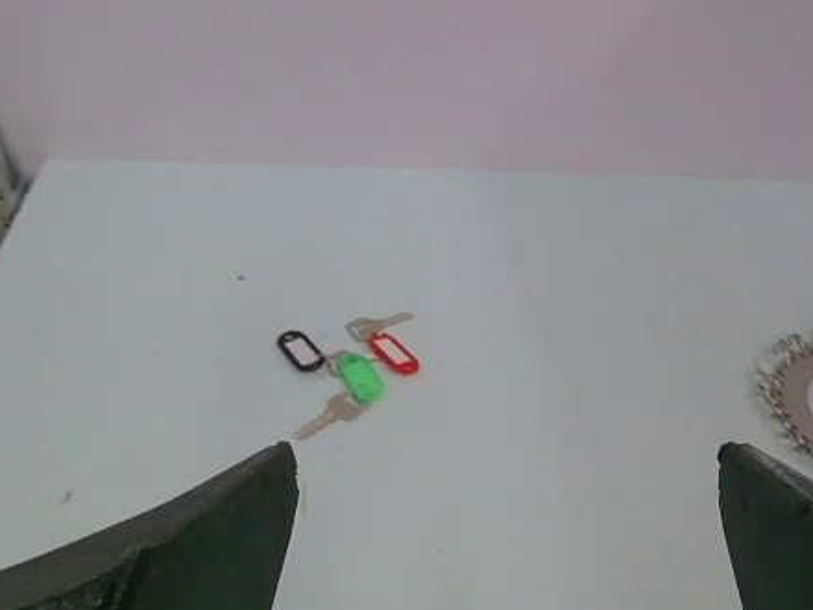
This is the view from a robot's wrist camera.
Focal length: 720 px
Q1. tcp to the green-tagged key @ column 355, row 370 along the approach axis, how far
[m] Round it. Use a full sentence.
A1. Measured along the approach axis, the fingertips are short of the green-tagged key @ column 355, row 370 by 0.26 m.

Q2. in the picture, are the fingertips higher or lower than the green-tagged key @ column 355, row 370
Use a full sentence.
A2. In the picture, the fingertips appear lower than the green-tagged key @ column 355, row 370.

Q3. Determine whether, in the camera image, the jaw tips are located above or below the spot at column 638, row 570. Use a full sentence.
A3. In the camera image, the jaw tips are above the spot at column 638, row 570.

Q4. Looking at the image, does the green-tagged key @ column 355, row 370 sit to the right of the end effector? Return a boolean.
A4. False

